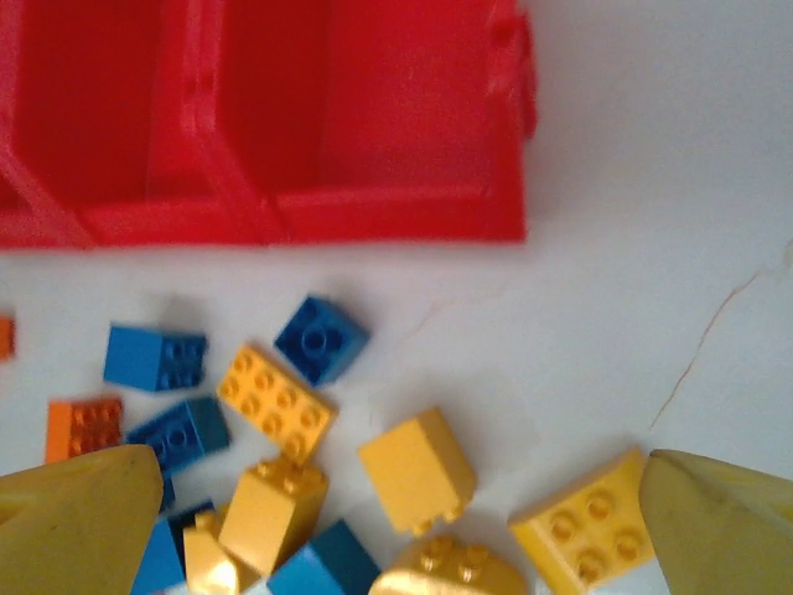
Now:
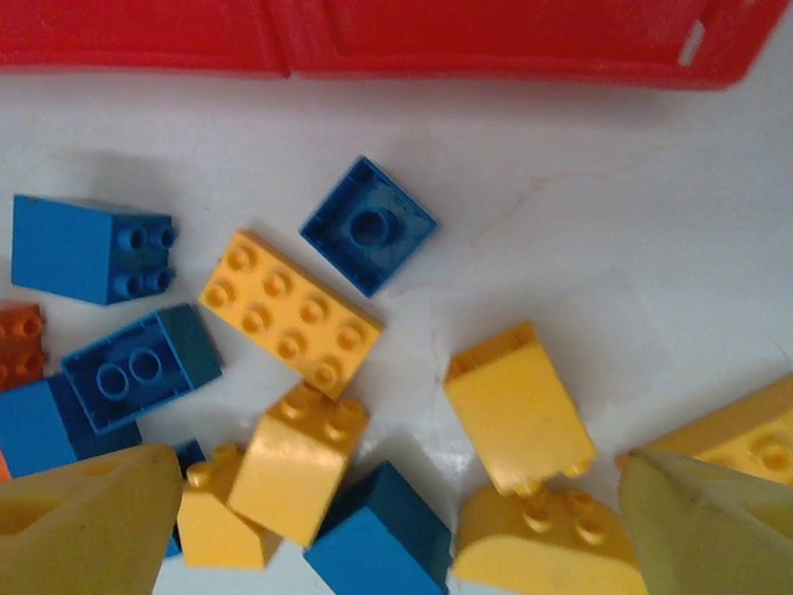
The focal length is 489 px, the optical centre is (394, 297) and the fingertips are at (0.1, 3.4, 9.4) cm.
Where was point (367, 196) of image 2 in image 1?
[314, 321]
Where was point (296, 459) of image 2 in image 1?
[263, 505]
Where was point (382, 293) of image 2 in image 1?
[333, 386]
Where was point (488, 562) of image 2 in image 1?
[389, 591]
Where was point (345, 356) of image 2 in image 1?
[305, 432]
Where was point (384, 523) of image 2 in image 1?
[321, 559]
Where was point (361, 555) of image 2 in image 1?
[303, 585]
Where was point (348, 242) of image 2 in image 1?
[303, 351]
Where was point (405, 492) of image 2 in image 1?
[346, 539]
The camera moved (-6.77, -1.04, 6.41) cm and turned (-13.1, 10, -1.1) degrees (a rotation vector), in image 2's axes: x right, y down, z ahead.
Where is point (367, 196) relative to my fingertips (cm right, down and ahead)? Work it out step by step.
In image 1: (314, 321)
Lens distortion: small
Without the rotation = (314, 321) rotated by (13.1, -10, 1.1) degrees = (221, 204)
Disparity in x = 221 - 367 = -146 px
Pixels from centre = 221 - 394 = -173 px
Depth = (focal length · move right - pixels from centre · move ahead) / disparity = (489 · (-6.77) - (-173) · 6.41) / (-146) = (-3310.53 - (-1108.93)) / (-146) = -2201.6 / (-146) = 15.1 cm
Right of the camera = (x - centre x) · depth / focal length = (367 - 394) · 15.1 / 489 = -0.8 cm
Down from the camera = (y - centre y) · depth / focal length = (196 - 297) · 15.1 / 489 = -3.1 cm
From the fingertips = (right, down, depth) - fingertips = (-0.8, -3.1, 15.1) - (0.1, 3.4, 9.4) = (-0.9, -6.5, 5.7) cm
Between the fingers? no
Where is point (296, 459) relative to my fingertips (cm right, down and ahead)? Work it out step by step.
In image 1: (263, 505)
Lens distortion: small
Without the rotation = (263, 505) rotated by (13.1, -10, 1.1) degrees = (175, 388)
Disparity in x = 175 - 296 = -121 px
Pixels from centre = 175 - 394 = -219 px
Depth = (focal length · move right - pixels from centre · move ahead) / disparity = (489 · (-6.77) - (-219) · 6.41) / (-121) = (-3310.53 - (-1403.79)) / (-121) = -1906.74 / (-121) = 15.8 cm
Right of the camera = (x - centre x) · depth / focal length = (296 - 394) · 15.8 / 489 = -3.2 cm
Down from the camera = (y - centre y) · depth / focal length = (459 - 297) · 15.8 / 489 = 5.2 cm
From the fingertips = (right, down, depth) - fingertips = (-3.2, 5.2, 15.8) - (0.1, 3.4, 9.4) = (-3.3, 1.8, 6.4) cm
Between the fingers? no
